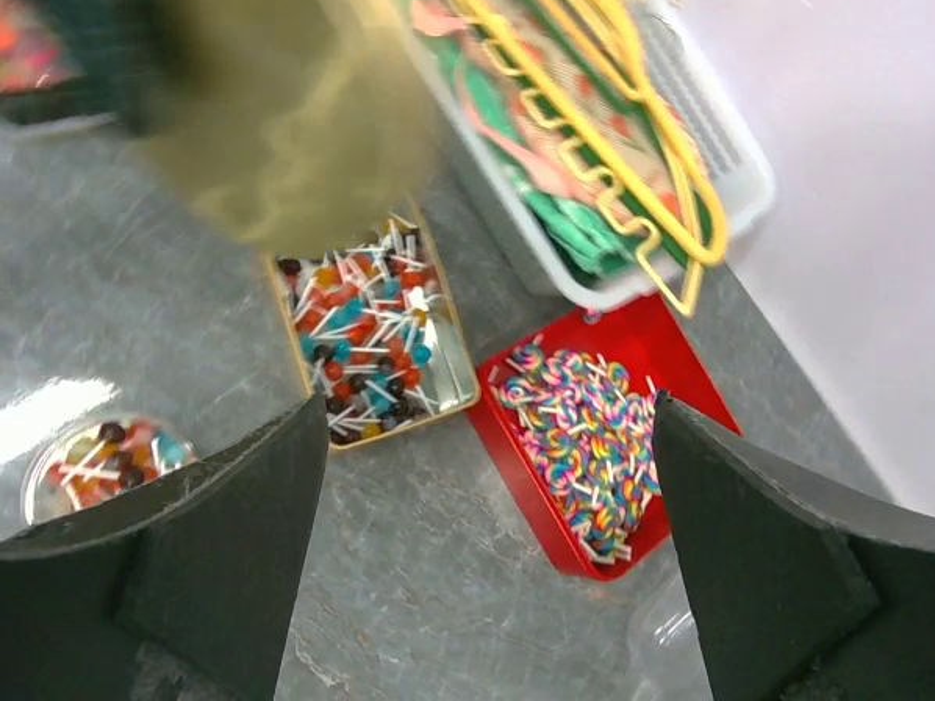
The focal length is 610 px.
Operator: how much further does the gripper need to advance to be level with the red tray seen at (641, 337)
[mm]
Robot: About 271 millimeters.
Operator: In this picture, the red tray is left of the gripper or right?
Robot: Right.
